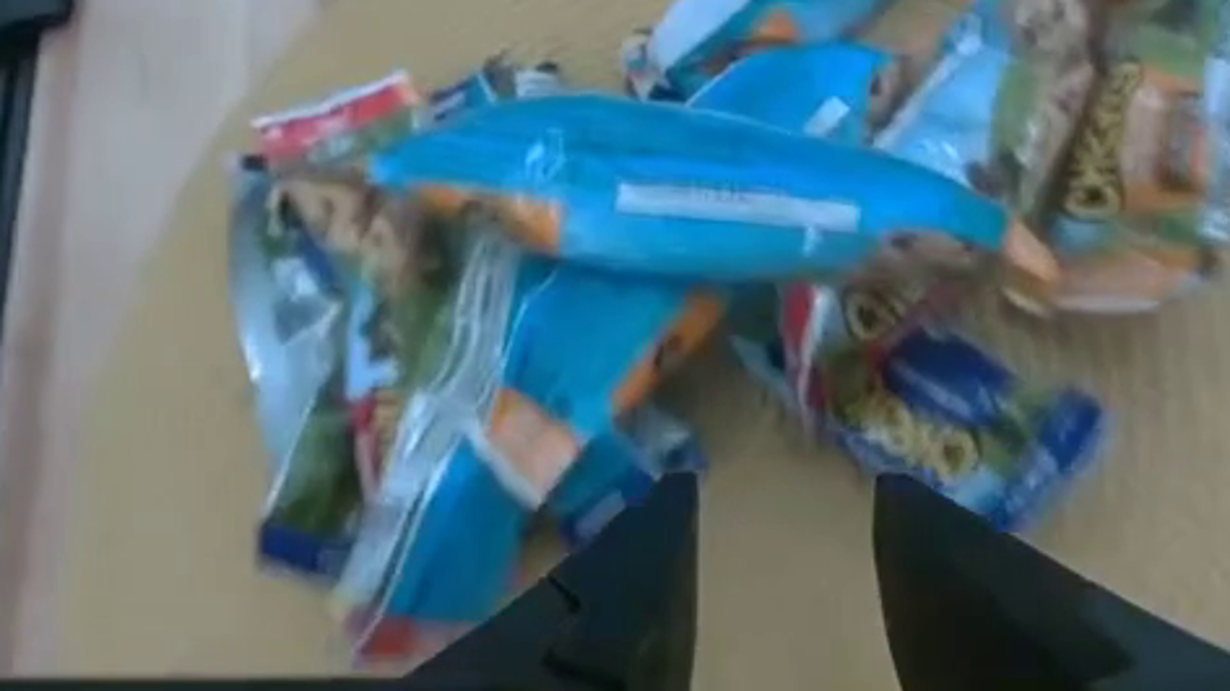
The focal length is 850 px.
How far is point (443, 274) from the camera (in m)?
0.199
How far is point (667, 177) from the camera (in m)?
0.156
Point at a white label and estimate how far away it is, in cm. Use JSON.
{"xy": [760, 209], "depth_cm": 15.1}
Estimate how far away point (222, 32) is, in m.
0.299
